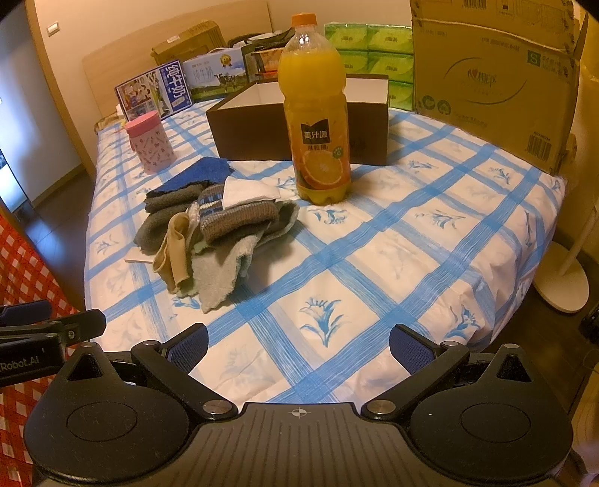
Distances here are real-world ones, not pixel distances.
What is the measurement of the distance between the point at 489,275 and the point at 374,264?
0.487ft

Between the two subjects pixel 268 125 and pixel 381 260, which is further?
pixel 268 125

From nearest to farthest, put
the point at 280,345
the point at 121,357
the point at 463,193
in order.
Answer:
1. the point at 121,357
2. the point at 280,345
3. the point at 463,193

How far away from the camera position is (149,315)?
1.024ft

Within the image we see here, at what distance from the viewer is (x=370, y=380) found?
9.12 inches

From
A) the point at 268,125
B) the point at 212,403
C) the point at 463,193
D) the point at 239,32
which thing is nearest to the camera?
the point at 212,403

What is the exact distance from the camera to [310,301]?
30.0 centimetres

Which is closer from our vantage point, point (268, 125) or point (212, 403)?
point (212, 403)

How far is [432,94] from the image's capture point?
558 millimetres

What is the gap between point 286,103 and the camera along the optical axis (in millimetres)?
331

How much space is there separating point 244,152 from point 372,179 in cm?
25.7

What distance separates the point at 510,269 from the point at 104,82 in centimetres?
202.7

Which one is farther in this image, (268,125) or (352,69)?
(352,69)

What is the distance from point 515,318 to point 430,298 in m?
0.920

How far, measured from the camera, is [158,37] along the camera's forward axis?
1168mm

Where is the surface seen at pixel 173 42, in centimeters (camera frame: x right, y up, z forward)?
(-73.8, 126.8, 115.5)

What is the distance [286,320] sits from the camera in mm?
289

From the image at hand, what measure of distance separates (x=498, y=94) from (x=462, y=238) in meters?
0.391

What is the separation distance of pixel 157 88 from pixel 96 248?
78.5 cm

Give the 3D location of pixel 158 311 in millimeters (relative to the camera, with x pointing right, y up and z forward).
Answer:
(-176, -66, 315)

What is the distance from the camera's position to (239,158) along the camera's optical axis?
21.17 inches

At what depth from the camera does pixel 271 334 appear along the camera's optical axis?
28.0 cm

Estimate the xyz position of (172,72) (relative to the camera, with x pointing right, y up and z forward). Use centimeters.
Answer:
(-50.1, 73.2, 84.3)
